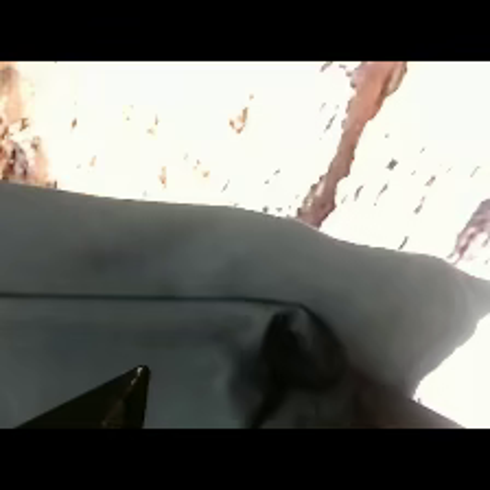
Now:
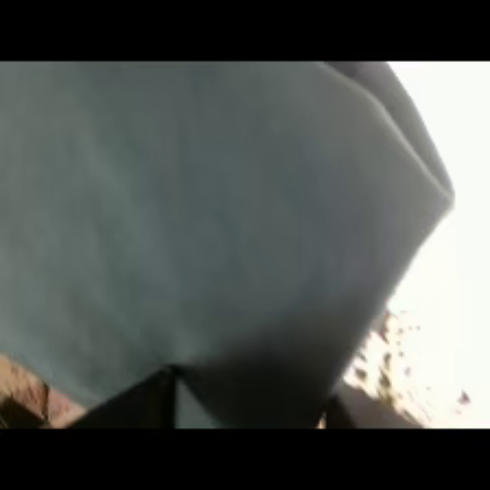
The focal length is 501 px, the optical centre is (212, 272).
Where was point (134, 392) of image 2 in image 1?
on the gripper
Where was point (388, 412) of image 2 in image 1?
on the gripper
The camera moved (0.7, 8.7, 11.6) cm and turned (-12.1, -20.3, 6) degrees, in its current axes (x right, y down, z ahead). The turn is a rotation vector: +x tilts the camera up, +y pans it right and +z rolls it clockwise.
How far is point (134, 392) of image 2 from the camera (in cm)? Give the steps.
Same point in image 1: it moves with the camera, so can't triangulate
Estimated depth ≈ 16.4 cm
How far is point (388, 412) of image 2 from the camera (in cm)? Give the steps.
Same point in image 1: it moves with the camera, so can't triangulate
Estimated depth ≈ 14.8 cm
